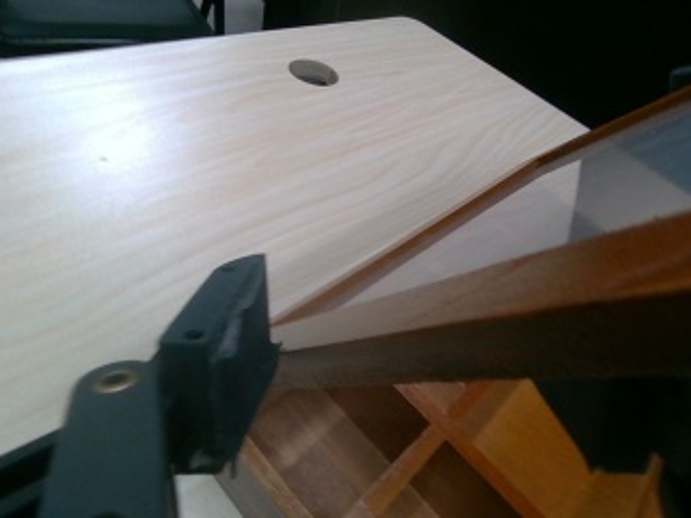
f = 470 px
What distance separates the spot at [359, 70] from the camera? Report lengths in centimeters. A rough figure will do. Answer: 48 centimeters
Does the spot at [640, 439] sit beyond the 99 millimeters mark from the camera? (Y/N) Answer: N
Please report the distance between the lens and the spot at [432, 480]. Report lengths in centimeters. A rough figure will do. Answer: 22 centimeters
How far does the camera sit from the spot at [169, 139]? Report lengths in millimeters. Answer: 335 millimeters
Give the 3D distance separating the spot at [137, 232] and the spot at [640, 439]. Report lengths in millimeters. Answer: 264 millimeters
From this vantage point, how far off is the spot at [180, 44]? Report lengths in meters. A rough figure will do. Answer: 0.43 meters
